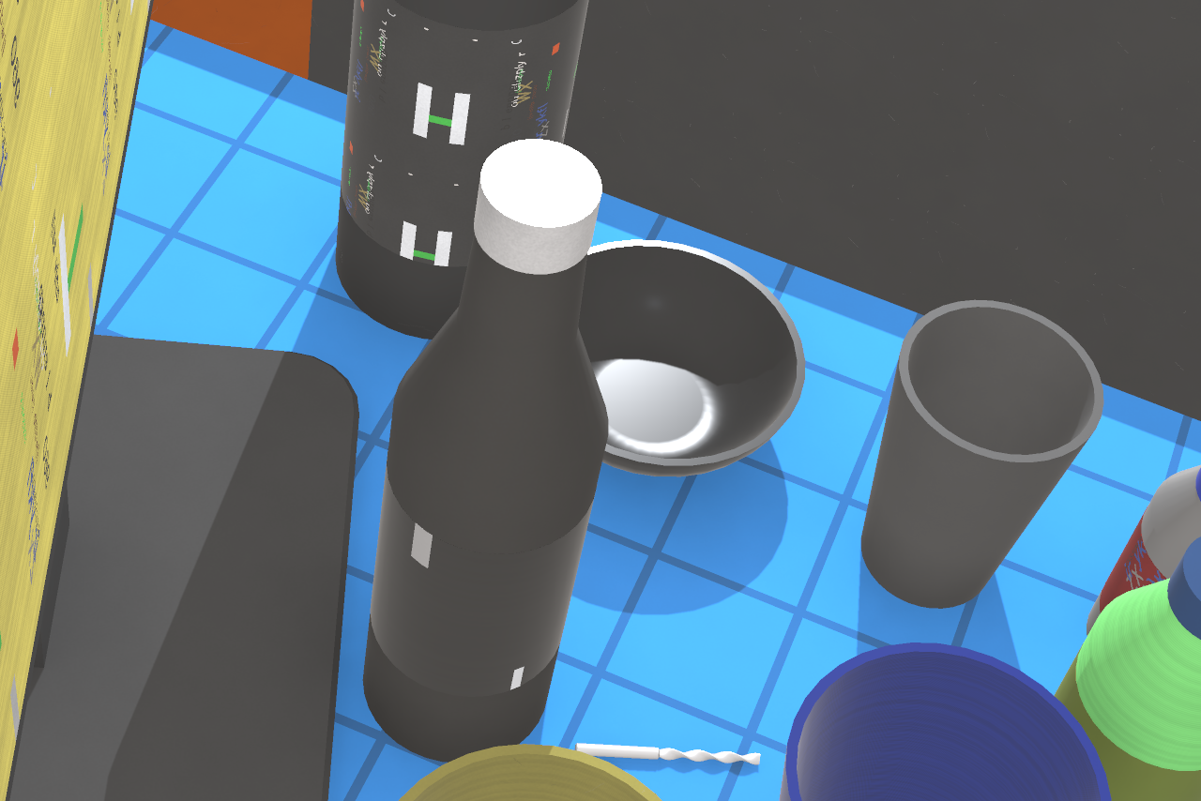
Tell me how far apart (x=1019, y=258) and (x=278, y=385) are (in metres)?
0.591

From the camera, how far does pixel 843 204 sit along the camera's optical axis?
128.6 cm

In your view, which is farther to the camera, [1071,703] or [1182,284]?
[1182,284]

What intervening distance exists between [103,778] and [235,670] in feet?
0.178

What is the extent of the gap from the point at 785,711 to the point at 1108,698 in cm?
13.2

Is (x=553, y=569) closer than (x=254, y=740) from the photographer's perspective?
Yes

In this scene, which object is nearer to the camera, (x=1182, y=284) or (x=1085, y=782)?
(x=1085, y=782)

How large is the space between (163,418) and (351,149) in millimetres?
112

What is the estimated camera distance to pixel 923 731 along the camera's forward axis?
666 mm

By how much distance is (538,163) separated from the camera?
56.4 centimetres

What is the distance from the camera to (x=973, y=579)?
2.520 ft

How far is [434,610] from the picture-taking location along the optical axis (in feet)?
2.153

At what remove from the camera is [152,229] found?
0.841 meters

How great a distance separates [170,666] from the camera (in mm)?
715

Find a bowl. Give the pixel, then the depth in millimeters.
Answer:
(686, 356), 833 millimeters

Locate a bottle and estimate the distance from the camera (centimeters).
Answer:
(491, 473), 60.7 centimeters

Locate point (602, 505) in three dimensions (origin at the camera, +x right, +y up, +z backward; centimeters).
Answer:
(0.1, -3.6, -79.0)

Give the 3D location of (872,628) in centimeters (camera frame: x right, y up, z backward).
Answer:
(9.2, -7.7, -77.3)

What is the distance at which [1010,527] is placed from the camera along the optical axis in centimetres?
74.1
